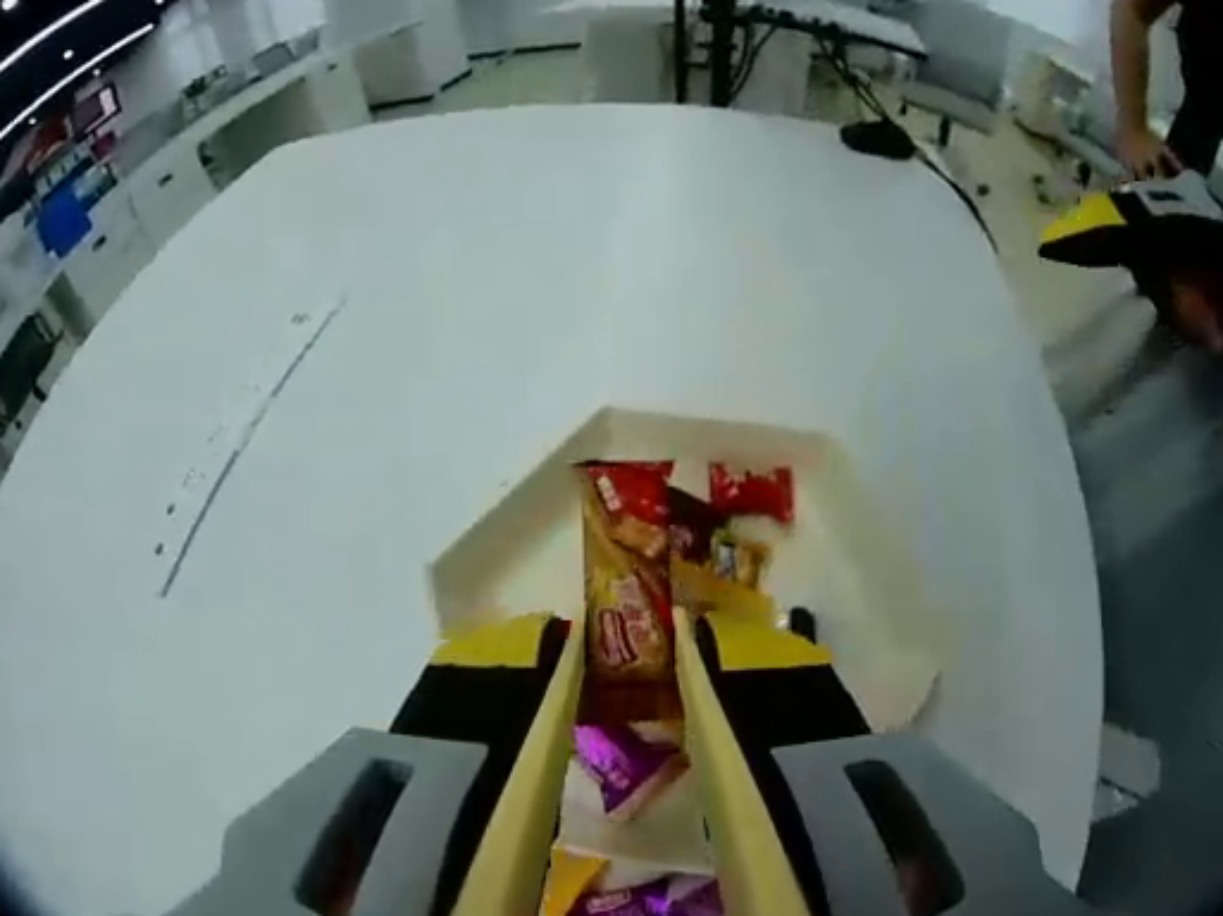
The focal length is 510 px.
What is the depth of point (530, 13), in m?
3.475
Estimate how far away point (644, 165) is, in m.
0.485
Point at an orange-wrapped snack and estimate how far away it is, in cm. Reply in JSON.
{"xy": [628, 626], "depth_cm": 13.0}
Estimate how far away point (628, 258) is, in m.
0.380
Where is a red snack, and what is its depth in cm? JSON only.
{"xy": [740, 492], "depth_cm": 23.1}
